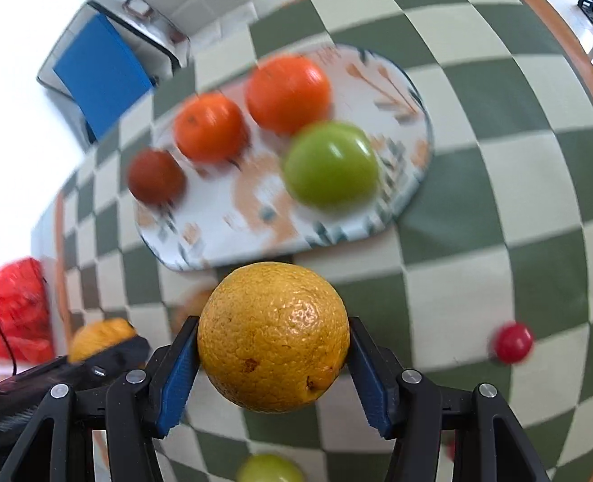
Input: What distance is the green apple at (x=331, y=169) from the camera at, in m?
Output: Looks like 0.152 m.
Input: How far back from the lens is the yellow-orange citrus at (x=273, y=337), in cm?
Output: It's about 8.0 cm away.
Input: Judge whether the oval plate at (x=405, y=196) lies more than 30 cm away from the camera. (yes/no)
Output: no
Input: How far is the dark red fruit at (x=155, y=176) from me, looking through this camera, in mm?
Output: Around 218 mm.
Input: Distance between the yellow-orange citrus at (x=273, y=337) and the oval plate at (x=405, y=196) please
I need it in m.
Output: Estimated: 0.122 m.
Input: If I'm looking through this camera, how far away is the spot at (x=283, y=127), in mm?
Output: About 185 mm.
